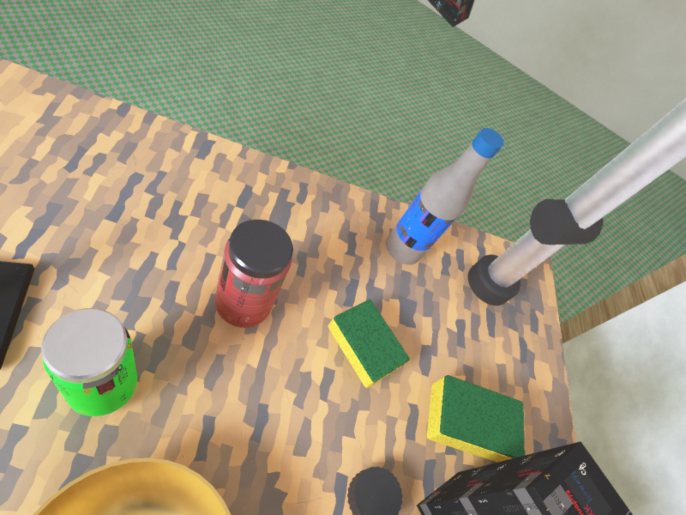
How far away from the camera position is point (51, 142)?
1.914 feet

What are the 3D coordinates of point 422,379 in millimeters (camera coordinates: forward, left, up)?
(576, -102, -157)

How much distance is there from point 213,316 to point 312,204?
0.752ft

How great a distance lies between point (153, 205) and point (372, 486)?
42.9 cm

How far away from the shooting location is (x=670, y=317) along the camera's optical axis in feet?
2.64

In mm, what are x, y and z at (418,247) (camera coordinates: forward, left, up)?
(629, -105, 14)

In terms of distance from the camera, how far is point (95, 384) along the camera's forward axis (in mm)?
364

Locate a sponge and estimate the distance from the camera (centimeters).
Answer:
[368,342], 54.5 centimeters

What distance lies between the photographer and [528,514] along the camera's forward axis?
349 millimetres

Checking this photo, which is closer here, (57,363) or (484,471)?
(57,363)

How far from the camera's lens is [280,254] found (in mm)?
444

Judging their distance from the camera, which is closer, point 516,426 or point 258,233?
point 258,233

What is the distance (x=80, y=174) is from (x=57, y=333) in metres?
0.29

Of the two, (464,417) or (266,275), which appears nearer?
(266,275)

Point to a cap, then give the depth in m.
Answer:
(375, 493), 0.466 m

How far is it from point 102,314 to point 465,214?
1797 millimetres

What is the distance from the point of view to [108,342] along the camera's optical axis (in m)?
0.37

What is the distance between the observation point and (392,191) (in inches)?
75.54

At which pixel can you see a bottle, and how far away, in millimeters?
[442, 200], 553 millimeters

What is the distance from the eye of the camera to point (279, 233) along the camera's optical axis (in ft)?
1.50
